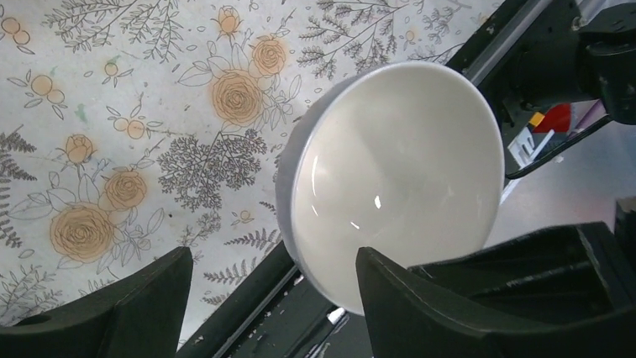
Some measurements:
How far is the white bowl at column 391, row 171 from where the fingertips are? approximately 8.7 centimeters
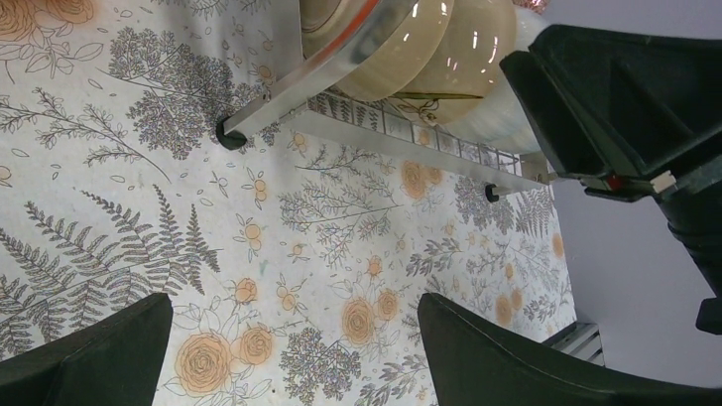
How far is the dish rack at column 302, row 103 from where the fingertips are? approximately 15.2 centimeters
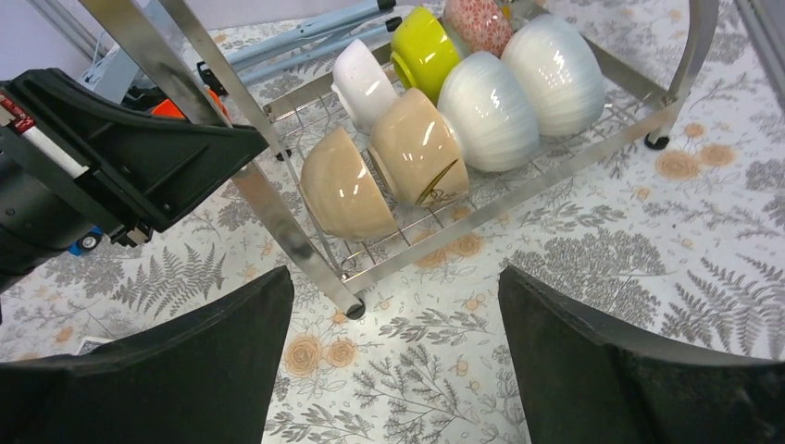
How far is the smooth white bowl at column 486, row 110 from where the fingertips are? approximately 24.6 centimeters
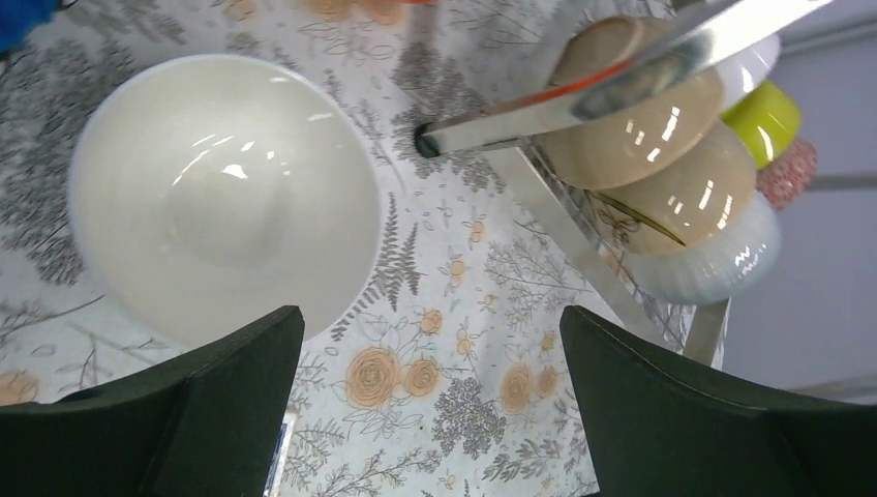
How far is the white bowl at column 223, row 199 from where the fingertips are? approximately 14.1 centimeters
